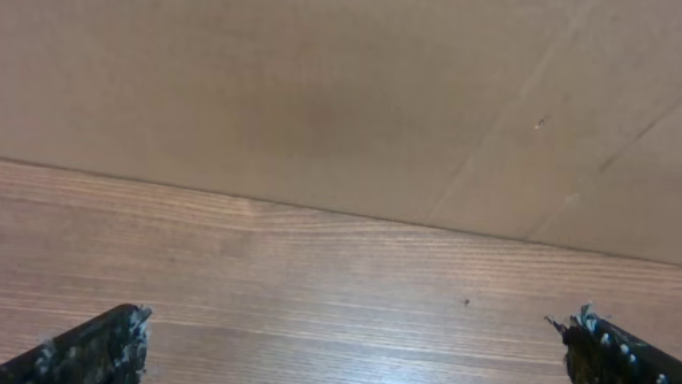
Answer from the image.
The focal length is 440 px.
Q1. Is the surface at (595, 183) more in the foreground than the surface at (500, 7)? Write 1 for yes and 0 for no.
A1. 0

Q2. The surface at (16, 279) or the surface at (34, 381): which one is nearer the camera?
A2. The surface at (34, 381).

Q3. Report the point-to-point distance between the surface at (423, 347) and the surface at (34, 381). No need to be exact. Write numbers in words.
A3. Four hundred ninety-five millimetres.

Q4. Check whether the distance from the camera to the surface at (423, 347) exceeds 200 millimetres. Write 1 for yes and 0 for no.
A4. 1

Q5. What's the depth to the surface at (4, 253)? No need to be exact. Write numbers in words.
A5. Five hundred ten millimetres.

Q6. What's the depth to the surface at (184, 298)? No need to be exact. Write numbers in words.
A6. Five hundred ten millimetres.

